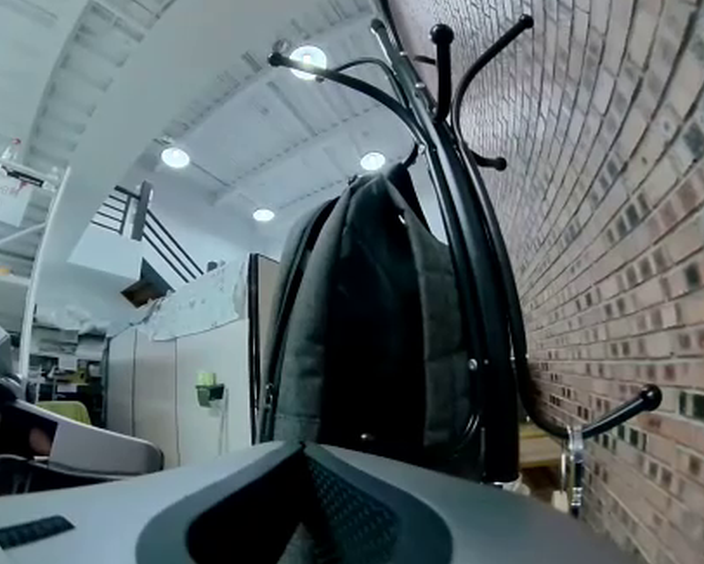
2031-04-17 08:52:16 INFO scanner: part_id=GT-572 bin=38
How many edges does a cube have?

12 edges

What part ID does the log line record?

The log line records the part ID GT-572.

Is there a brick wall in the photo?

Yes, there is.

What's the camera's distance to the backpack at (366, 327)? Report lengths in metres. A rough figure will do.

0.2

What's the distance from my viewpoint to the surface at (125, 238)? Report lengths in metres. A rough figure will do.

2.8

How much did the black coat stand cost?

The photo can't show what the coat stand cost.

Range to the surface at (245, 84)? Report lengths in metres. A rough figure will do.

3.6

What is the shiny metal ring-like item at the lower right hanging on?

A lower hook of the black stand

Okay, how far behind the surface at (158, 302) does the surface at (219, 172) sit? Report lengths in metres. A rough figure will do.

3.2

